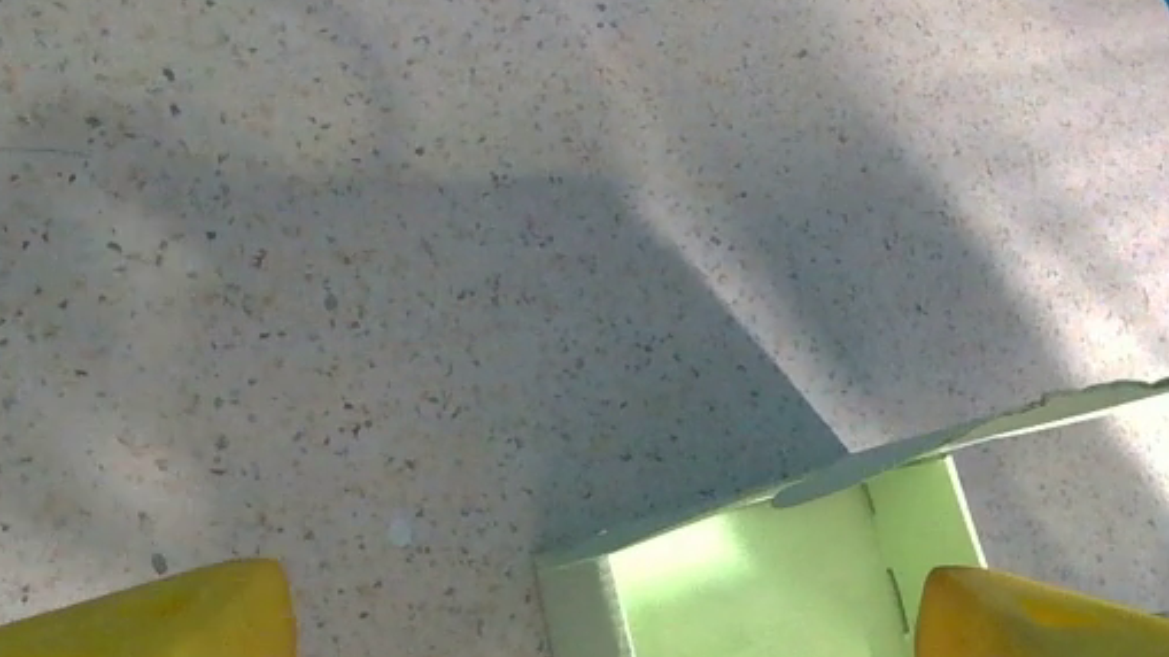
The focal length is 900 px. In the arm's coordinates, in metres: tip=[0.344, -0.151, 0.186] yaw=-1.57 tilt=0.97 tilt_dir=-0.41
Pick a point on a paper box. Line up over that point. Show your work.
Paper box: at (731, 642)
Spot straight below the gripper: (269, 633)
Error right in the image: about 0.150 m
Error up in the image: about 0.000 m
Image right, in the arm's axes = (cos(yaw), sin(yaw)) = (cos(-1.57), sin(-1.57)) = (0.001, -1.000)
Image up, in the arm's axes = (-sin(yaw), cos(yaw)) = (1.000, 0.001)
Move = error right * image right + error up * image up = 0.150 * (0.001, -1.000) + 0.000 * (1.000, 0.001) = (0.000, -0.150) m
Goal = tip + move = (0.344, -0.151) + (0.000, -0.150) = (0.344, -0.301) m
Distance to move = sqrt(0.000^2 + (-0.150)^2) = 0.150 m
Already lined up (within 0.02 m)? 0.150 >= 0.02, so no
